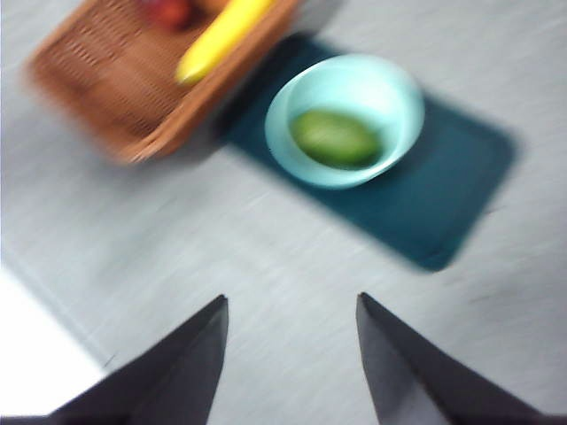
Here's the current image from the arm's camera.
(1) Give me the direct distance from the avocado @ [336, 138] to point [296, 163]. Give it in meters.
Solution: Roughly 0.042 meters in a straight line.
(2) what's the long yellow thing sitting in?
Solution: a brown tray or box
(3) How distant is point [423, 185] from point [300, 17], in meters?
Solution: They're about 0.243 meters apart.
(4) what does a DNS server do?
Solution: It translates domain names into IP addresses.
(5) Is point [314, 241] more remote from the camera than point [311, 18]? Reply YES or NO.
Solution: NO
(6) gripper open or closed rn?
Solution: open
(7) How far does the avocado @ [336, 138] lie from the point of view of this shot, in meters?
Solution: 0.346 meters, roughly.
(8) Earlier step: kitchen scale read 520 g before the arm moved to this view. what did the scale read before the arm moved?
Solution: 520 g
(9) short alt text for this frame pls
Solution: Gripper facing a bowl on a dark tray
